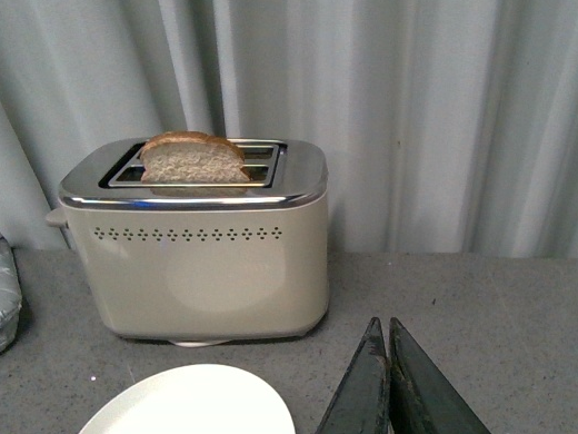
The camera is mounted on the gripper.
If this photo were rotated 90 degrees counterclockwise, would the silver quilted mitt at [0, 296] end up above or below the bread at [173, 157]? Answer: below
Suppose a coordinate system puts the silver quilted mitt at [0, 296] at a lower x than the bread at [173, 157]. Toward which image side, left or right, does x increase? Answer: right
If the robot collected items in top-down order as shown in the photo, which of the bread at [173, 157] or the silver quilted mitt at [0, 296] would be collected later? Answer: the silver quilted mitt
